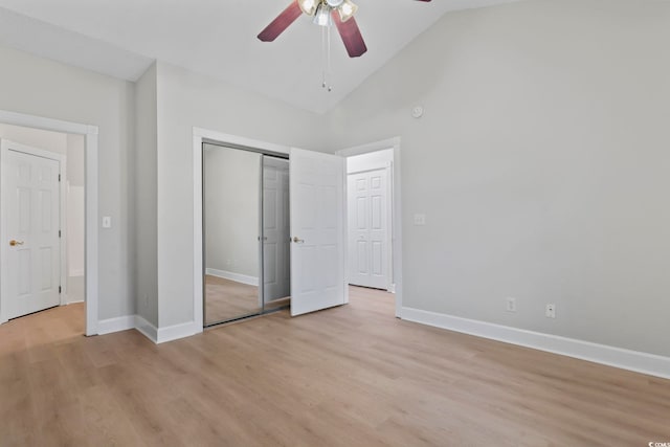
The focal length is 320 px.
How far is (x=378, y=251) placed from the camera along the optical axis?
224 inches

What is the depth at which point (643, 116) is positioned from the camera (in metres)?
2.50

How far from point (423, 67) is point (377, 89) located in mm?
658

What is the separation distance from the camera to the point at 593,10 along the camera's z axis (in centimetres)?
269

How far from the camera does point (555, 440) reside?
1.71 metres

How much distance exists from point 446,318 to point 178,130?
3.48m

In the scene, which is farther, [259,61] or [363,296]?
[363,296]

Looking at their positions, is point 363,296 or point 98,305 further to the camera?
point 363,296

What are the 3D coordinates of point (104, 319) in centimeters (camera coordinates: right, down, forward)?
(-245, 102, 341)

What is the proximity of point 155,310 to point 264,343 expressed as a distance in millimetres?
1147

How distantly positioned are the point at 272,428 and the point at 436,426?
3.05 feet

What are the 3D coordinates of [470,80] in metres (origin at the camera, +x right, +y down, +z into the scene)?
(1.41, -1.49, 3.34)

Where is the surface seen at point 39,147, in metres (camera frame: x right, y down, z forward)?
(-3.92, -1.01, 4.26)

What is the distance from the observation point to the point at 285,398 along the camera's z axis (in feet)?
7.01

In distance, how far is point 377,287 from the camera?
566 centimetres

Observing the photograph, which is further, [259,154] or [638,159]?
[259,154]

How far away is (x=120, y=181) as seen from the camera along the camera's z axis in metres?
3.55

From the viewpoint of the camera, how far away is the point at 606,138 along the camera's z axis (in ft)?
8.66

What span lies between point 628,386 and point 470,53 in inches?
125

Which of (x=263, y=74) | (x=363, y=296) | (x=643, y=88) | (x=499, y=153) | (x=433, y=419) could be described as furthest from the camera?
(x=363, y=296)

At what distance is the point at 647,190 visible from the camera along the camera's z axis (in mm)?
2494

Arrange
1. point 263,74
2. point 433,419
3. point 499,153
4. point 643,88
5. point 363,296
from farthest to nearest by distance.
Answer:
point 363,296, point 263,74, point 499,153, point 643,88, point 433,419

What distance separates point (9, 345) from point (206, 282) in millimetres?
1796
